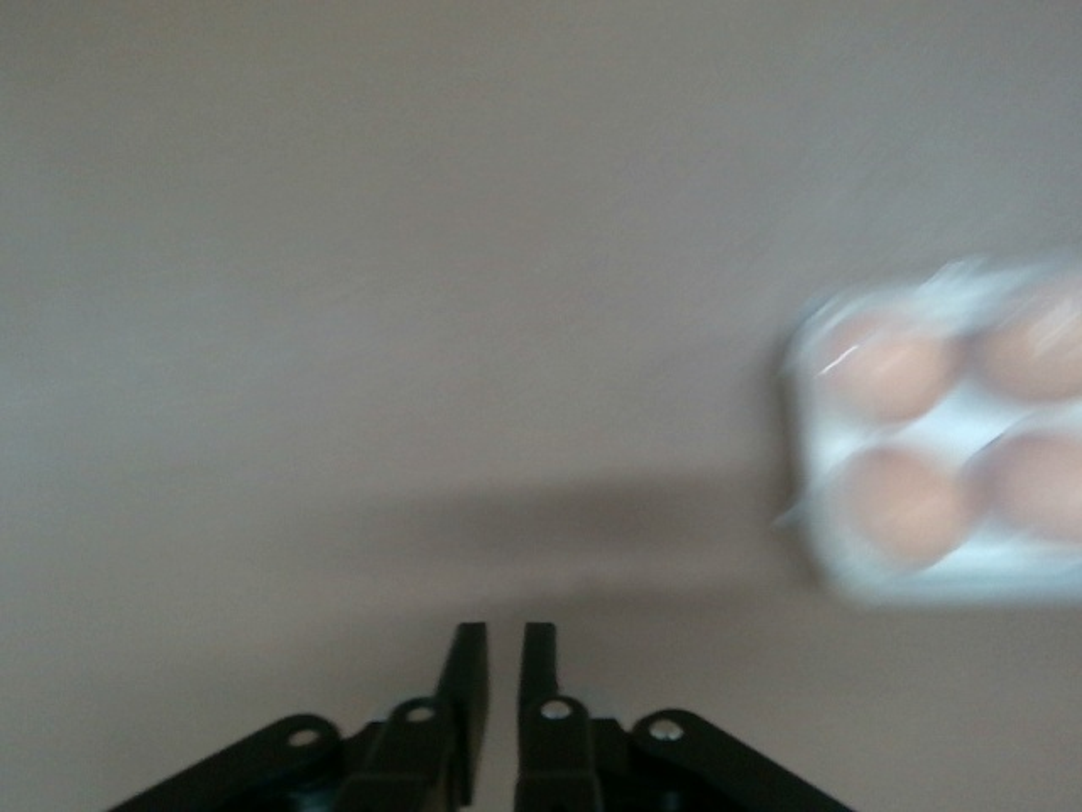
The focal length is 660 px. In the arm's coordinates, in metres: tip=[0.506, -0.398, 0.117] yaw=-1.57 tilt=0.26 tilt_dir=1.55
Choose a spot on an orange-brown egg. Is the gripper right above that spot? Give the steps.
Orange-brown egg: at (910, 506)
Spot straight below the gripper: (597, 534)
Offset right in the picture ≈ 0.109 m
Offset up in the picture ≈ 0.029 m
Picture right, in the arm's axes = (cos(yaw), sin(yaw)) = (cos(-1.57), sin(-1.57)) = (0.001, -1.000)
Picture up, in the arm's axes = (-sin(yaw), cos(yaw)) = (1.000, 0.001)
Move = offset right × picture right + offset up × picture up = 0.109 × (0.001, -1.000) + 0.029 × (1.000, 0.001) = (0.029, -0.109) m
New position = tip + move = (0.506, -0.398) + (0.029, -0.109) = (0.535, -0.507) m
Length of the move = √(0.029² + (-0.109)²) = 0.113 m
Lined up (within 0.02 m)? 0.113 ≥ 0.02, so no
